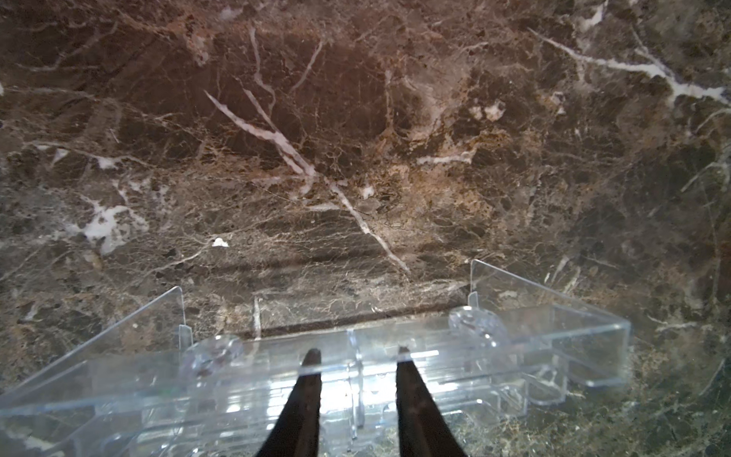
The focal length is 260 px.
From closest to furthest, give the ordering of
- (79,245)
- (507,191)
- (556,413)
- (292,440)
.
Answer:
(292,440) → (79,245) → (507,191) → (556,413)

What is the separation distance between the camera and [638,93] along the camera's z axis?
0.683 ft

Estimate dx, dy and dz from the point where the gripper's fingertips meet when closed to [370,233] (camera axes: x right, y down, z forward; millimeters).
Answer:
(8, -43, 84)

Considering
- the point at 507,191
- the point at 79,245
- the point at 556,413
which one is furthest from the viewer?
the point at 556,413

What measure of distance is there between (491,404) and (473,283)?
0.10 meters

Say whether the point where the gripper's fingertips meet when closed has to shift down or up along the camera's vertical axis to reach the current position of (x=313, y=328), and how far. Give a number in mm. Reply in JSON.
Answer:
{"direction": "down", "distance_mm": 19}

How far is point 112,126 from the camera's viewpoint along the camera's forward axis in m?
0.15

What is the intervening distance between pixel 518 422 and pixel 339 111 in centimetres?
27.3

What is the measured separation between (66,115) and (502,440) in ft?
1.22

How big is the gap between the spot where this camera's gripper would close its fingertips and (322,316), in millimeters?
88

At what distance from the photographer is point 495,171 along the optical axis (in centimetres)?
19.2

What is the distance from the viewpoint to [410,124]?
0.584 ft

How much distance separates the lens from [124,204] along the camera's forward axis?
0.15 meters

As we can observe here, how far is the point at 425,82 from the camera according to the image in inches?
6.98

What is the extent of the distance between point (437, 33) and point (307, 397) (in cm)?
20.9

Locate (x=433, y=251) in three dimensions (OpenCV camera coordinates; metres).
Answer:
(0.055, 0.020, 0.189)

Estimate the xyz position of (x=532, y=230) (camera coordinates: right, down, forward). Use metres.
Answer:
(0.137, 0.006, 0.202)

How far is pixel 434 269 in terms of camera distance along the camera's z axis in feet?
0.62

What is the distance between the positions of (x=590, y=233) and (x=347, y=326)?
0.690 ft

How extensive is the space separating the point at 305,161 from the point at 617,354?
30.7cm

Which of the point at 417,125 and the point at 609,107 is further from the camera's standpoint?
the point at 609,107

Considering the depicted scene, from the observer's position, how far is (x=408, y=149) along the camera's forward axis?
17.9cm

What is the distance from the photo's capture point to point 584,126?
0.662 feet

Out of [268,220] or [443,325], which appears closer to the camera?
[268,220]

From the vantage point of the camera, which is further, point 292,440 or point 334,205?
point 334,205

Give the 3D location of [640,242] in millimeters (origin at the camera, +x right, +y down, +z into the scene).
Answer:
(243, 17, 220)

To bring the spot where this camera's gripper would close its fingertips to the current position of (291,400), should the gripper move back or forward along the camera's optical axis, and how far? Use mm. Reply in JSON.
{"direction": "back", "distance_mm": 24}
